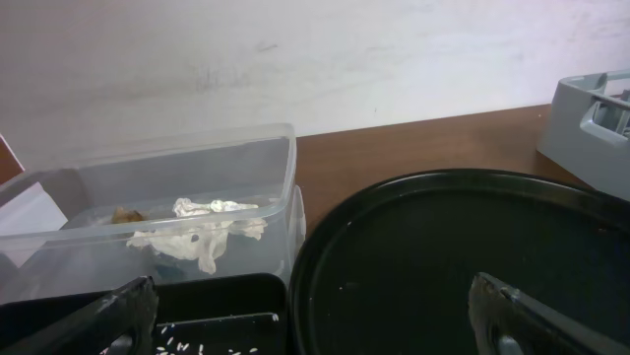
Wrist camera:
* **the black tray located at (440, 226) left-right relation to gripper:** right
* **depth of the white tissue located at (175, 245) (mm):** 263
* **axial distance tip to the black tray located at (440, 226) (mm):** 228
